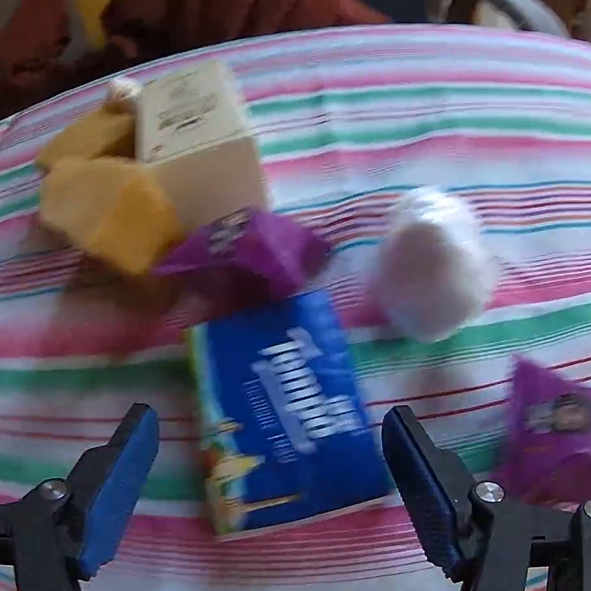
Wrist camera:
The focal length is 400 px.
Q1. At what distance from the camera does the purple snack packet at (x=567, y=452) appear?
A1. around 8.4 cm

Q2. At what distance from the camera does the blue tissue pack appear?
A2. around 11.4 cm

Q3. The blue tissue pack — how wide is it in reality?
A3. around 5.2 cm

